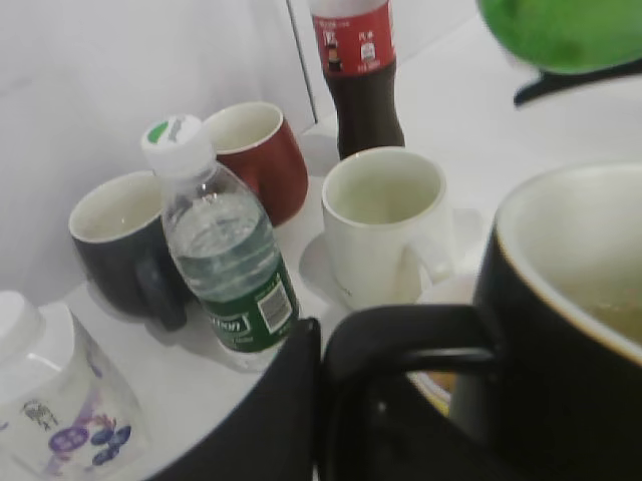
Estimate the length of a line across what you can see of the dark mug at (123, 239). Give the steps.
True size: about 10.6 cm
Endpoints: (107, 181), (145, 318)
Apparent size = sqrt((145 - 107)^2 + (318 - 181)^2) = 142 px
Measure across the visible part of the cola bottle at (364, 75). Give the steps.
True size: about 5.5 cm
Endpoints: (325, 79), (395, 72)
Apparent size = sqrt((395 - 325)^2 + (79 - 72)^2) = 70 px
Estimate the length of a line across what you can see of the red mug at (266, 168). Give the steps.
True size: about 11.0 cm
Endpoints: (235, 106), (291, 217)
Apparent size = sqrt((291 - 235)^2 + (217 - 106)^2) = 124 px
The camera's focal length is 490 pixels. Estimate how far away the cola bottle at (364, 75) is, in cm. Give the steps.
Depth = focal length * true size / apparent size = 490 * 5.5 / 70 = 38.5 cm
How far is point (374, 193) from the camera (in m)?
0.354
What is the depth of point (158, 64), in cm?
41.6
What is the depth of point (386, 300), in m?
0.322
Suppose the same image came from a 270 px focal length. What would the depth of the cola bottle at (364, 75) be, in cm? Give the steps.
Depth = focal length * true size / apparent size = 270 * 5.5 / 70 = 21.2 cm
